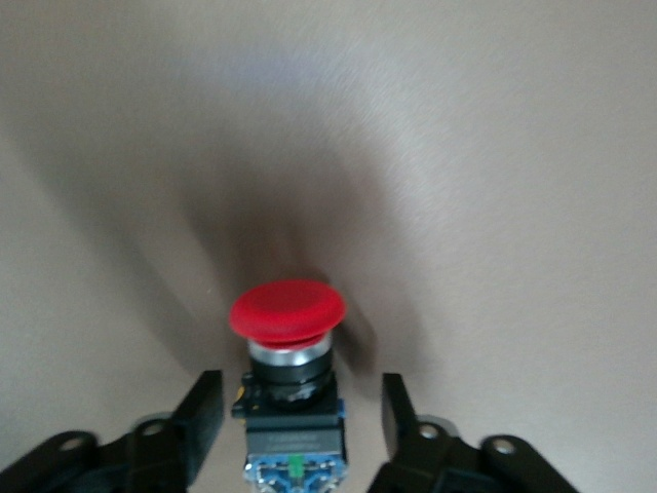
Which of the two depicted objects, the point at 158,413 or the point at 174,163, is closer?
the point at 174,163

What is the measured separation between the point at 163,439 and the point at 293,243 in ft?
0.243

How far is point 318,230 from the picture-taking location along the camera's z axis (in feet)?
0.481

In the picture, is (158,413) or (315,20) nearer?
(315,20)

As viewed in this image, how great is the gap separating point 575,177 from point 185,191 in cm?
14.2

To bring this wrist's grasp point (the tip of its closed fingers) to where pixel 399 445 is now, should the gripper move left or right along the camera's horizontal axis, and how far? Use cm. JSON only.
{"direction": "right", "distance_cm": 3.0}

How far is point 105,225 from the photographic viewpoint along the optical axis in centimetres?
14.3

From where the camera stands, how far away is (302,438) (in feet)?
0.444

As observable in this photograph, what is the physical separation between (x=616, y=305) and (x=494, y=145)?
83 mm

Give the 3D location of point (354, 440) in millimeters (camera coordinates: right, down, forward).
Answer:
(10, 82, 168)

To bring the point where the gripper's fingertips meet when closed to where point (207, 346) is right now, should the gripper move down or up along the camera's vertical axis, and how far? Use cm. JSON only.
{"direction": "up", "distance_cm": 2.1}

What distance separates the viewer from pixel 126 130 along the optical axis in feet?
0.446

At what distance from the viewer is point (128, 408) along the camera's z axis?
0.161 m

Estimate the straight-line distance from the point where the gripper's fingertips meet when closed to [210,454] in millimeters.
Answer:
49

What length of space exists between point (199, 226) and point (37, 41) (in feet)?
0.256

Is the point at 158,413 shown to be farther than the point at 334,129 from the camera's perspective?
Yes

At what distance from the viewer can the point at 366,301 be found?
15.4cm

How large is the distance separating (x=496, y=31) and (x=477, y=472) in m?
0.136

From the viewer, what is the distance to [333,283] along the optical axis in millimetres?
152

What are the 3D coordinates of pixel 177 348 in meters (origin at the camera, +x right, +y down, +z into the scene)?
(-0.061, 0.040, 0.156)

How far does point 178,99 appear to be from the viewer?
0.134m

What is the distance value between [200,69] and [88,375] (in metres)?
0.125

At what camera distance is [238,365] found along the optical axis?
0.159 m

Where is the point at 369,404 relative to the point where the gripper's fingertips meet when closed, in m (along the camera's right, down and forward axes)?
(0.027, 0.005, 0.000)

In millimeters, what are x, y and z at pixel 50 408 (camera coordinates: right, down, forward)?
(-114, 65, 160)
